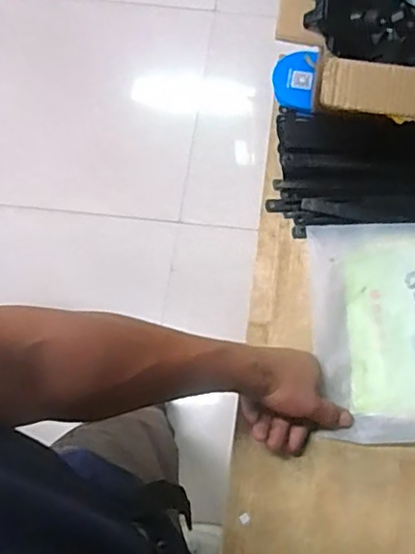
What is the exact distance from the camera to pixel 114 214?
1648 mm

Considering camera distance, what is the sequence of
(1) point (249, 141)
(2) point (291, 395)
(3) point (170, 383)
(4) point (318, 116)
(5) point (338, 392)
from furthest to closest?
(1) point (249, 141)
(4) point (318, 116)
(5) point (338, 392)
(2) point (291, 395)
(3) point (170, 383)

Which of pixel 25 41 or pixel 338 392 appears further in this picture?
pixel 25 41

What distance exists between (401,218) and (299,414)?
270 millimetres

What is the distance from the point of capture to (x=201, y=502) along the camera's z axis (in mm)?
1341

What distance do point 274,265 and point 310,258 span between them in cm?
4.4

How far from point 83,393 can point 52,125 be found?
59.49 inches

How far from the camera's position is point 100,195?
1.678 m

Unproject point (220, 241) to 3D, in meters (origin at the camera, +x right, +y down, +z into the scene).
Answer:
(0.044, -0.099, 1.577)

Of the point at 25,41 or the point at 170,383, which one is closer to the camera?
the point at 170,383

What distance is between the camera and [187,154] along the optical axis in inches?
68.70

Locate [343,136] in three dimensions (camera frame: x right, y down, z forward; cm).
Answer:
(17.0, -17.4, 68.5)

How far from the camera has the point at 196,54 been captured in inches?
72.40

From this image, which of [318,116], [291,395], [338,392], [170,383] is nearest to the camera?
[170,383]

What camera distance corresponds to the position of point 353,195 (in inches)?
26.78

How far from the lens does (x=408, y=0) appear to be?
0.576 m

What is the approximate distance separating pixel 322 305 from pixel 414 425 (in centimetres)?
16.4

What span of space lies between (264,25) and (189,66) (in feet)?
0.893

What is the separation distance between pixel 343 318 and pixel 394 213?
14.4 centimetres

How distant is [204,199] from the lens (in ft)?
5.390

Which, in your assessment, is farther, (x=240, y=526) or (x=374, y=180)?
(x=374, y=180)

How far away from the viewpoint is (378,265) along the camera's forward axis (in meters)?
0.650

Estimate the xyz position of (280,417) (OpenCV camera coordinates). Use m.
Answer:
(0.077, 0.143, 0.580)
